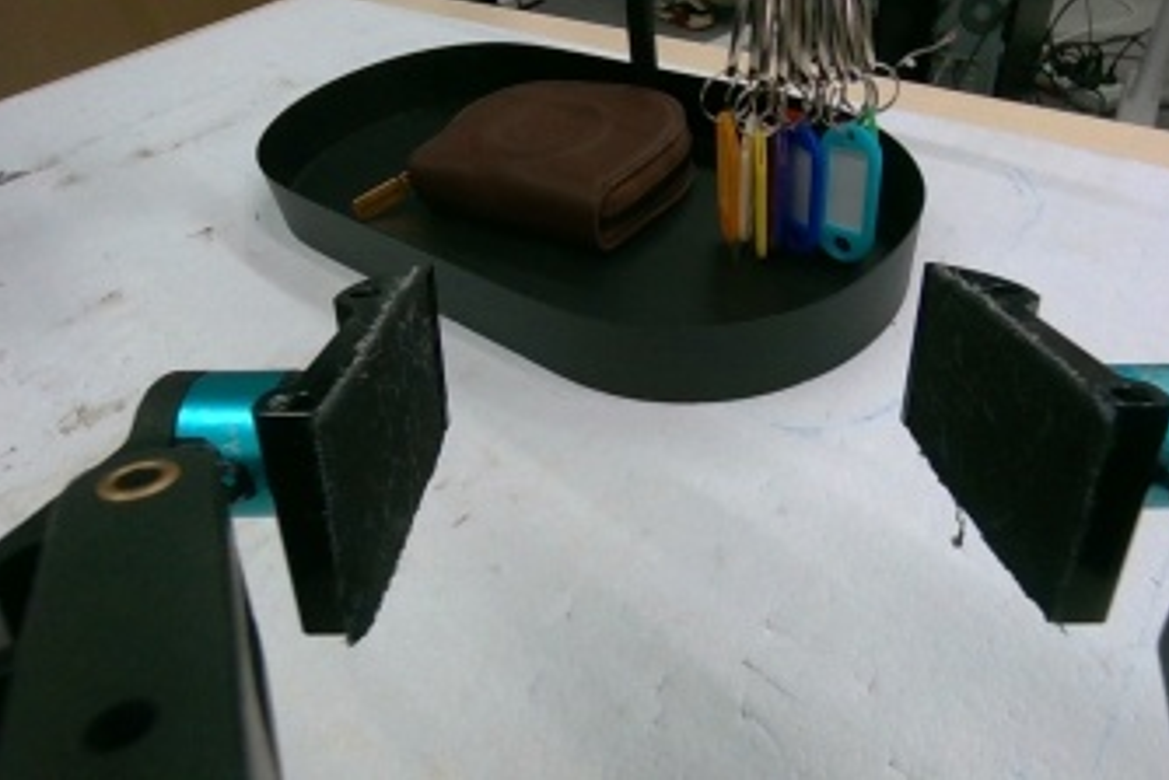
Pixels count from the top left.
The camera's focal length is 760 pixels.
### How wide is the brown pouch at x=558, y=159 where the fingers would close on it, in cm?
10.6 cm

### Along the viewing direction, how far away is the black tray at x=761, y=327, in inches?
8.2 in

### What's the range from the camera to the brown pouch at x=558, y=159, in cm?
29.1 cm

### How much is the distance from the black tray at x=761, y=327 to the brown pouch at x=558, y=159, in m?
0.124 m

